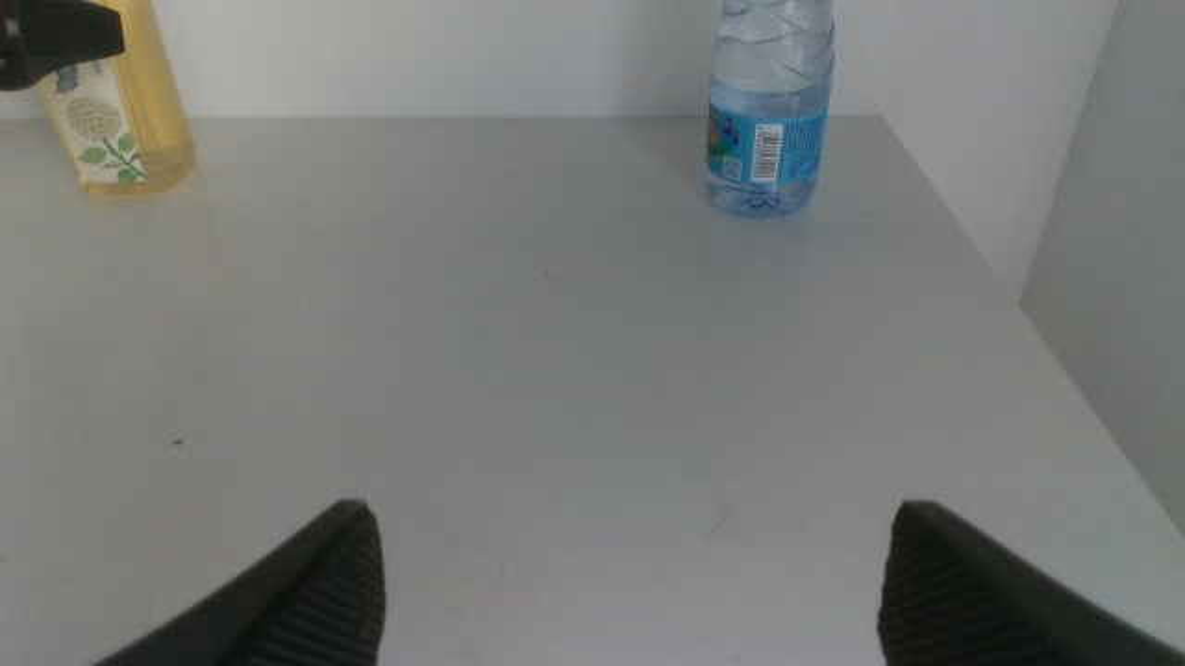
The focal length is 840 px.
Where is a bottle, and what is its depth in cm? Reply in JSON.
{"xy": [771, 63], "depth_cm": 42.9}
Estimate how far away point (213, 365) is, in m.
0.38
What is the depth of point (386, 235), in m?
0.48
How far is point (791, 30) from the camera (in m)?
0.42
